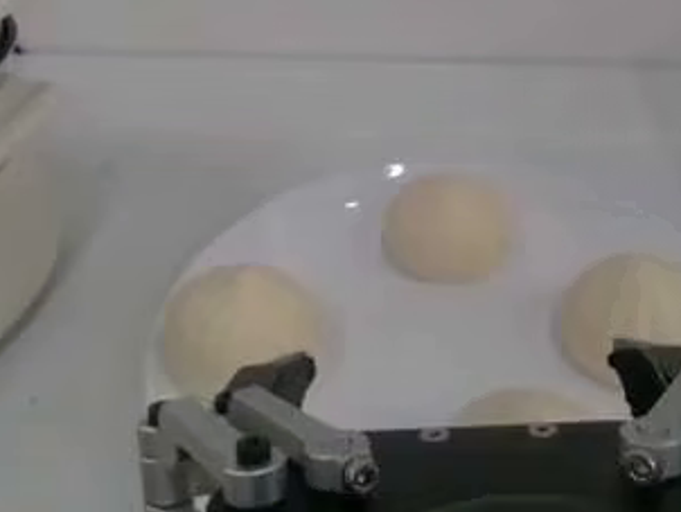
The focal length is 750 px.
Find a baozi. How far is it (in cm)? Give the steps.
Position in the image: (452, 228)
Edges: (382, 228), (513, 228)
Size in pixels = 513 - 382 = 131 px
Actual size ≈ 8.6 cm
Depth = focal length × actual size / size in pixels = 750 × 8.6 / 131 = 49.2 cm
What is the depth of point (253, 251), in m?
0.46
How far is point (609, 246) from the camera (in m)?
0.47
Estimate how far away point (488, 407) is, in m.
0.36
